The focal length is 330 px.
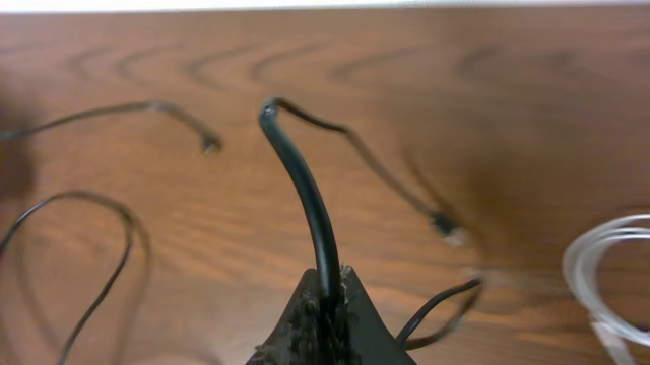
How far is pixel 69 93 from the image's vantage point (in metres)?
0.458

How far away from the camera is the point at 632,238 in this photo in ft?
0.871

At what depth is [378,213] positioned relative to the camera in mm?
315

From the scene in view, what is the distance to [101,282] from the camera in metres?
0.353

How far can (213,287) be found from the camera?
0.325 meters

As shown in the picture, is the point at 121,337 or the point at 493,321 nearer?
the point at 493,321

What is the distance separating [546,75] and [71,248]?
545 millimetres

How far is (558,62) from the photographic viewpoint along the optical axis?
326 mm

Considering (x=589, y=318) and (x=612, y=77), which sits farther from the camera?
(x=612, y=77)

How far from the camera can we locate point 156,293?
336 mm

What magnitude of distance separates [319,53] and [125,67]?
276 mm

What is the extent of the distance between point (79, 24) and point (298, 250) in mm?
504

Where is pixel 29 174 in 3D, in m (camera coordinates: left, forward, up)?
(0.380, 0.424, 0.008)

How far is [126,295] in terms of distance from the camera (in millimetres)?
342

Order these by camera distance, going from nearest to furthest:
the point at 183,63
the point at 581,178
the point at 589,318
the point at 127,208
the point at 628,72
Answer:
the point at 589,318 → the point at 581,178 → the point at 628,72 → the point at 127,208 → the point at 183,63

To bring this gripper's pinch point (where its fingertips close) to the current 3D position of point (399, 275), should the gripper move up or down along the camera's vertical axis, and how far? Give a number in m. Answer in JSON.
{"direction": "down", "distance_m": 0.049}

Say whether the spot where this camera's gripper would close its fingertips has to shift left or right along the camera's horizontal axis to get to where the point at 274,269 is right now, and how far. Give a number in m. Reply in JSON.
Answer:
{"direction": "left", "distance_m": 0.046}

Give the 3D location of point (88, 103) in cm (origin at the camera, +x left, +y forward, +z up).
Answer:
(31.7, 44.4, 10.5)

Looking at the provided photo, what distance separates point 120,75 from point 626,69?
584 mm

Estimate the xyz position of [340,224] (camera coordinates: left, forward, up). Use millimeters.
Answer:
(-18, 320, -42)

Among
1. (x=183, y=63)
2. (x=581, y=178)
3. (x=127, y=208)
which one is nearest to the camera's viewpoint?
(x=581, y=178)

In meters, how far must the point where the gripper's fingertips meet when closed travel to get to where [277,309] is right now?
0.231

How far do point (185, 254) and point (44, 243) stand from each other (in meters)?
0.190

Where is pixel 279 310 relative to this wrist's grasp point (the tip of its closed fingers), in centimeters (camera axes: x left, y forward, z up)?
(3.9, 21.0, -8.6)

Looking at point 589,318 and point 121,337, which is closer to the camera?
point 589,318

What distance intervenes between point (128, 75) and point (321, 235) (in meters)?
0.467

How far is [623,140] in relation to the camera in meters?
0.291
